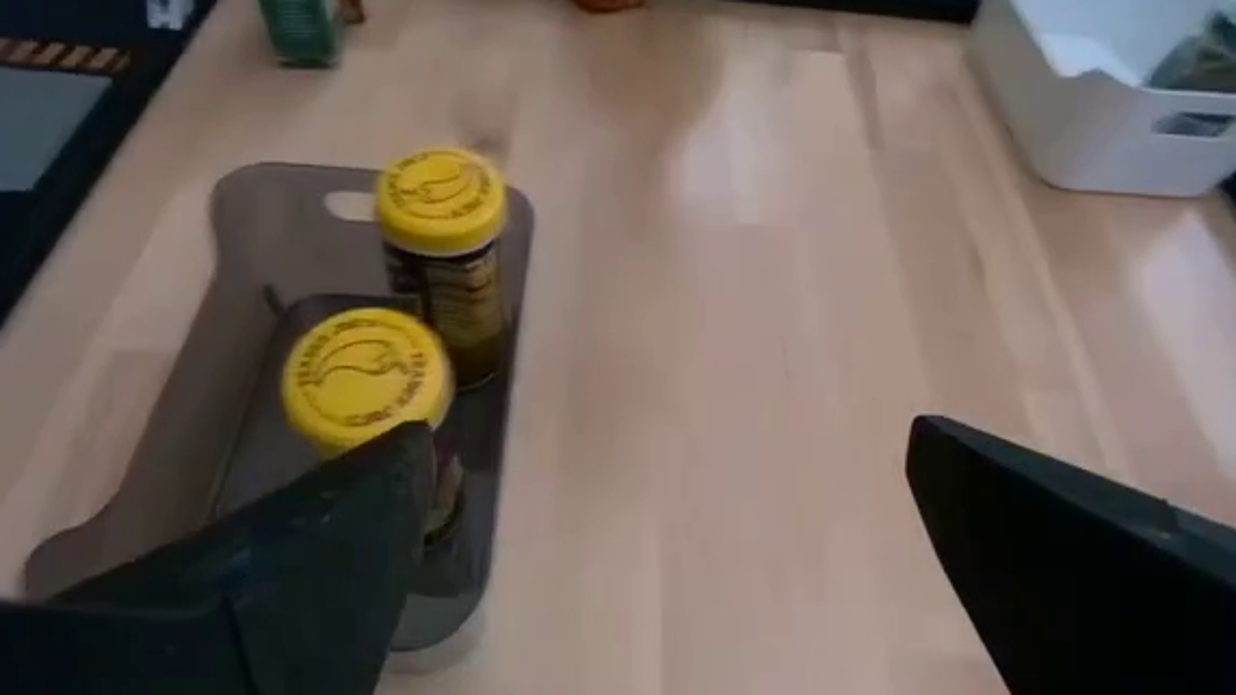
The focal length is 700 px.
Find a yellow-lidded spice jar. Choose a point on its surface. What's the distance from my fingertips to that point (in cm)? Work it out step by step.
Where the fingertips would meet: at (663, 455), depth ≈ 10.9 cm
Yellow-lidded spice jar: at (440, 189), depth ≈ 25.9 cm
Forward = object depth − fingertip depth = 25.9 − 10.9 = 15.0 cm
Right of the fingertips ≈ -6.8 cm
Down from the fingertips ≈ -7.3 cm
Straight-line distance = √(forward² + right² + down²) = √(15.0² + (-6.8)² + (-7.3)²) = 18.0 cm
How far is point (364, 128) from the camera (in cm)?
44.5
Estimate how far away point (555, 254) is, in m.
0.40
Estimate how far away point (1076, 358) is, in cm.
38.1
